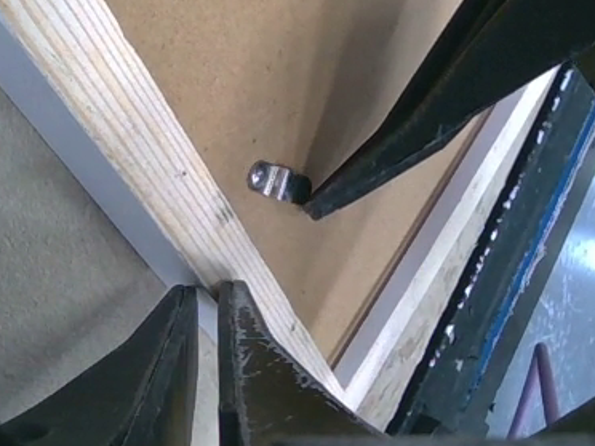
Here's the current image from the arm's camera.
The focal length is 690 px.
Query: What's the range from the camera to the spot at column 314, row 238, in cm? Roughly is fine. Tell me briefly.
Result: It's roughly 19 centimetres from the lens.
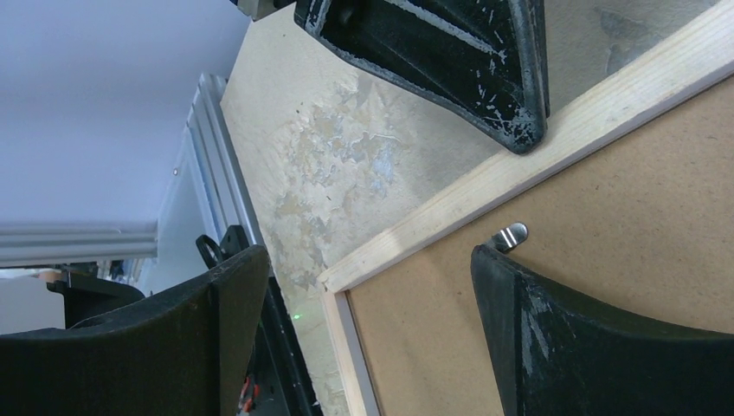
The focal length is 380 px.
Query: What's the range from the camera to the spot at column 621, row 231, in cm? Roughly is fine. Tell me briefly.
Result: It's roughly 12 centimetres from the lens.
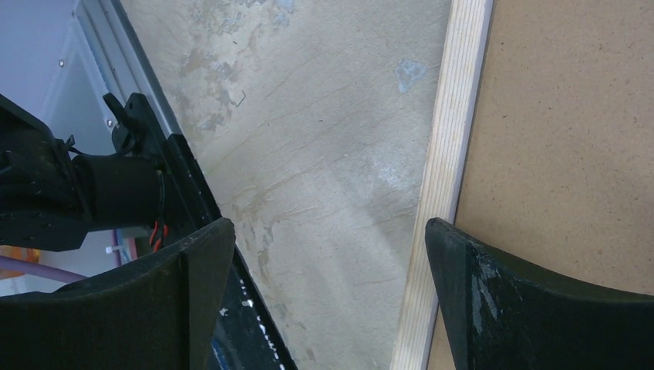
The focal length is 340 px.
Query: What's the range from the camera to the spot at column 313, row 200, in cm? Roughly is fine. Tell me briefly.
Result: It's roughly 22 centimetres from the lens.
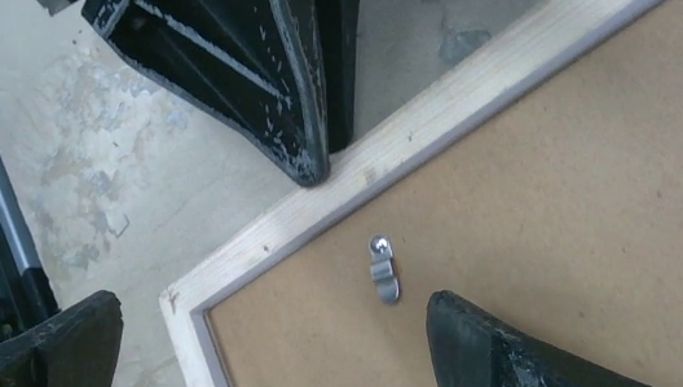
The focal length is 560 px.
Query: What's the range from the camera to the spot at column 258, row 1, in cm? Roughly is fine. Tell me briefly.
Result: It's roughly 15 centimetres from the lens.
